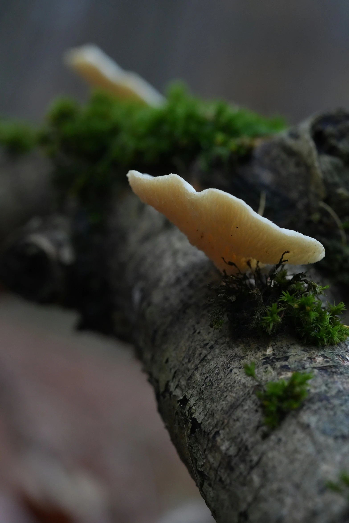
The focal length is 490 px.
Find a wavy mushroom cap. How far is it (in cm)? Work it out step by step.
Location: (223, 223)
Opposite edges: (129, 180), (318, 260)
Apparent size = √((318 − 129)² + (260 − 180)²) = 205 px
True size ≈ 4.8 cm
Depth = focal length × true size ÷ apparent size = 490 × 4.8 ÷ 205 = 11.5 cm
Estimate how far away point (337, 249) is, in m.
0.140
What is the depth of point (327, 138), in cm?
14.8
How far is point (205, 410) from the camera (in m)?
0.109
